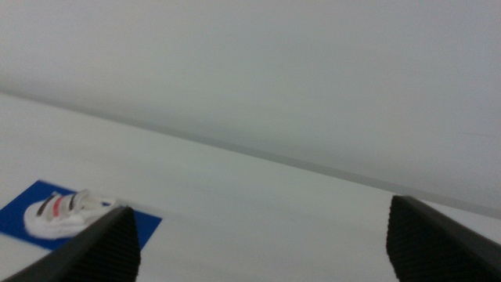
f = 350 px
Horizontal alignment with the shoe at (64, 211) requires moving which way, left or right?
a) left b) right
a
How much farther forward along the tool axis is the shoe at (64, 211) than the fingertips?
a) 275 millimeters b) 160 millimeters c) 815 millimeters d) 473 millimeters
a
